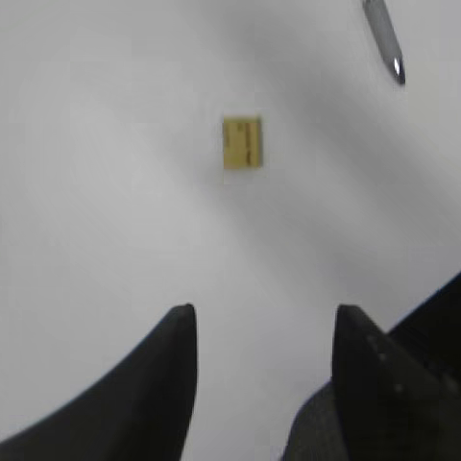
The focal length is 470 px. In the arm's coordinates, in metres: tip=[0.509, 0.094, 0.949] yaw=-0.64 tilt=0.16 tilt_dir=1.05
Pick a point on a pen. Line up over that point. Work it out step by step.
Pen: at (376, 23)
Going straight down, the gripper lands at: (265, 206)
Gap right in the picture ≈ 0.062 m
Gap up in the picture ≈ 0.105 m
Picture right, in the arm's axes = (cos(yaw), sin(yaw)) = (cos(-0.64), sin(-0.64)) = (0.802, -0.597)
Picture up, in the arm's axes = (-sin(yaw), cos(yaw)) = (0.597, 0.802)
Move = gap right × picture right + gap up × picture up = 0.062 × (0.802, -0.597) + 0.105 × (0.597, 0.802) = (0.112, 0.047) m
New position = tip + move = (0.509, 0.094) + (0.112, 0.047) = (0.621, 0.141) m
Distance to move = √(0.112² + 0.047²) = 0.121 m
Lined up before the move (within 0.02 m)? 0.121 ≥ 0.02, so no
